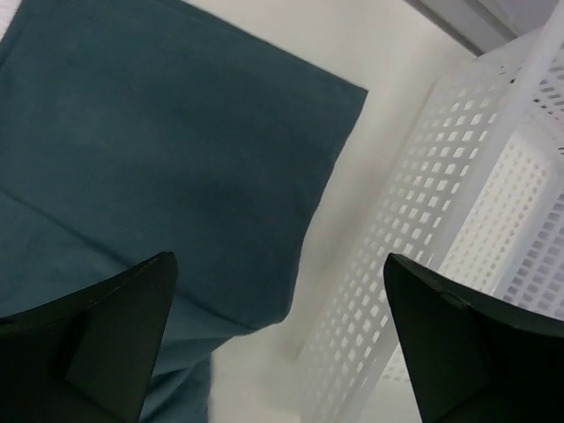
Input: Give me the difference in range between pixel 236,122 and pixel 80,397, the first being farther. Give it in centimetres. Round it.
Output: 14 centimeters
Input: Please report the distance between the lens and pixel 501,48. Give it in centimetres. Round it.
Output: 21 centimeters
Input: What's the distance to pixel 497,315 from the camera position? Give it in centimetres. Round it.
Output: 8 centimeters
